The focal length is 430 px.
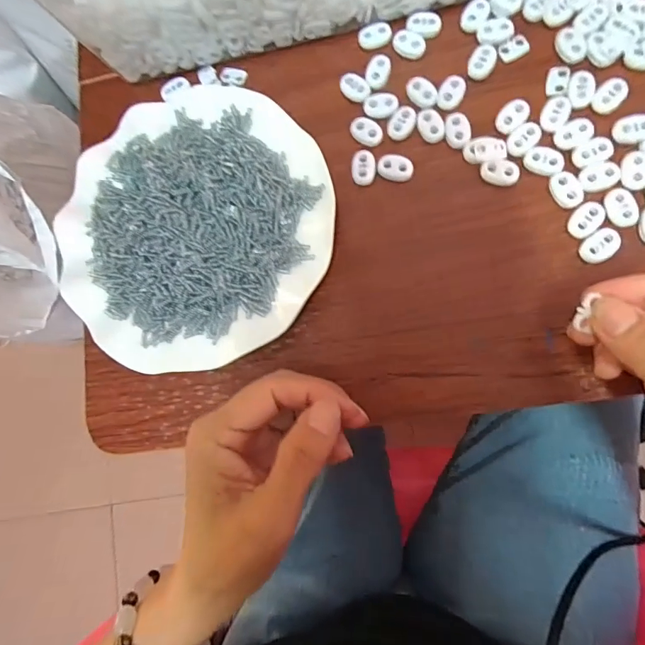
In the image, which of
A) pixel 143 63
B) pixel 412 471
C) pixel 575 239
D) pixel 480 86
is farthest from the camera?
pixel 412 471

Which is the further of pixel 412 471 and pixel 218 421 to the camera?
pixel 412 471

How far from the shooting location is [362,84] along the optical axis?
0.950 ft

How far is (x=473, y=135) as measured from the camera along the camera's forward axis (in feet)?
0.895

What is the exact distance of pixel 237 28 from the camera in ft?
0.956

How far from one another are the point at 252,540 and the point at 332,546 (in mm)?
199

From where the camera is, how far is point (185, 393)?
0.282m

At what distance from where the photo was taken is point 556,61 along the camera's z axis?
27.2 centimetres

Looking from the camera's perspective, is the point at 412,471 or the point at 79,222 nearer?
the point at 79,222

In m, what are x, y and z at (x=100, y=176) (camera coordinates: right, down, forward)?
(-0.154, -0.102, 0.296)

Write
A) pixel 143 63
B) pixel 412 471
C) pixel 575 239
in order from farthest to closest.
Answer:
pixel 412 471
pixel 143 63
pixel 575 239

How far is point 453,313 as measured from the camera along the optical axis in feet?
0.872

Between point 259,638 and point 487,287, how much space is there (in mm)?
315

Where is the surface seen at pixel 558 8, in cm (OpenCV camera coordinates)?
(15.0, -20.0, 27.2)

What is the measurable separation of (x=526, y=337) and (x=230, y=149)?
22.2cm

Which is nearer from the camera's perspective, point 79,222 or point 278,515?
point 278,515

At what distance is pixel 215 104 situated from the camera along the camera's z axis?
29.3cm

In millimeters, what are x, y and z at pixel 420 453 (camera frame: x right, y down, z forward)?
(110, 148, 479)

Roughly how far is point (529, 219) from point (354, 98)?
0.143m

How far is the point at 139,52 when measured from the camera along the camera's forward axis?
30.1cm

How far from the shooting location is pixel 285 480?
0.187 metres

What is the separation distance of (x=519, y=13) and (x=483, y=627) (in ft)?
1.440

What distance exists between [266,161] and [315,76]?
0.087 m
